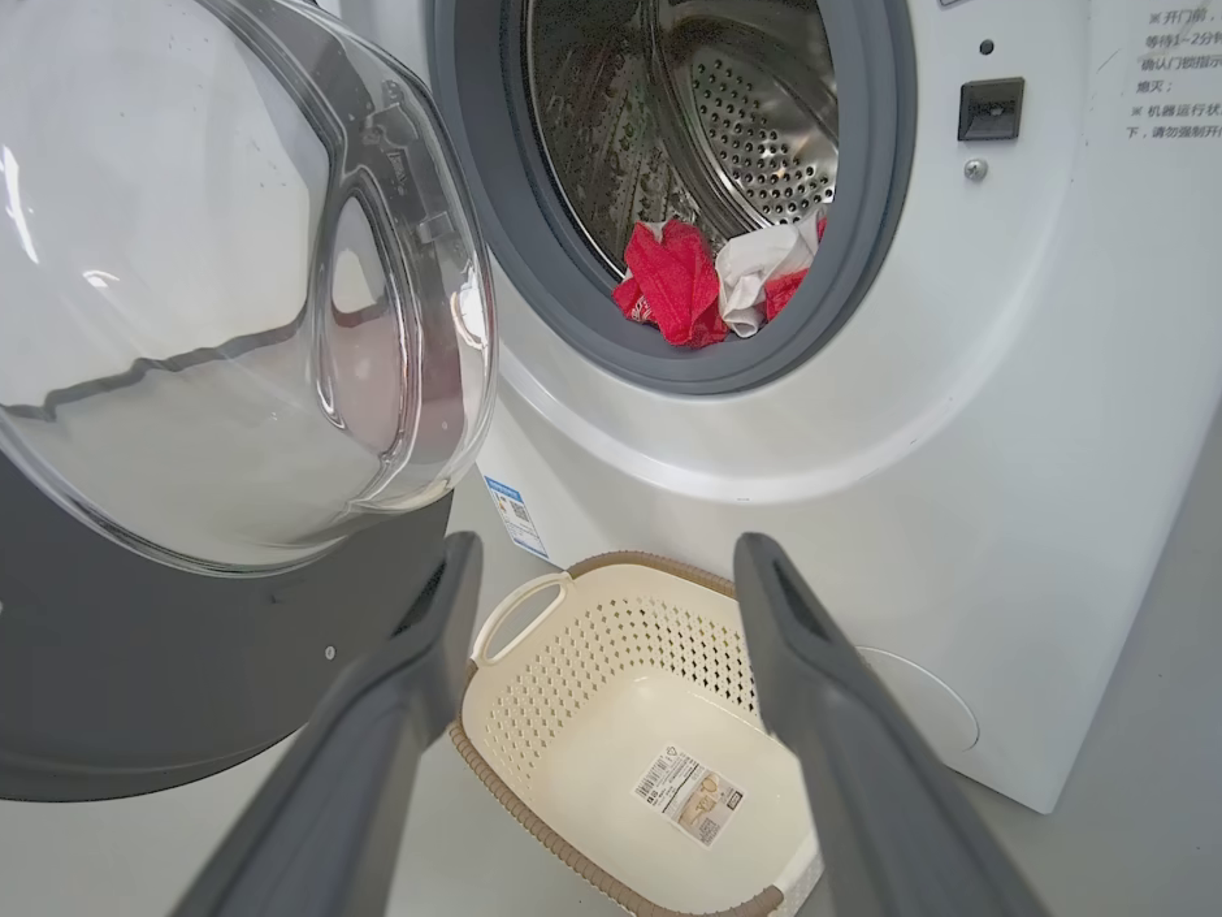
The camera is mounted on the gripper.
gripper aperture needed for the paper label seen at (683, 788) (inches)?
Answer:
2.1 in.
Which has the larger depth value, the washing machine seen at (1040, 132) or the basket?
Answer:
The basket.
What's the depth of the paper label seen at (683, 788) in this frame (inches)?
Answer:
21.5 in.
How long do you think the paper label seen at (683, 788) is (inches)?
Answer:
3.1 in.
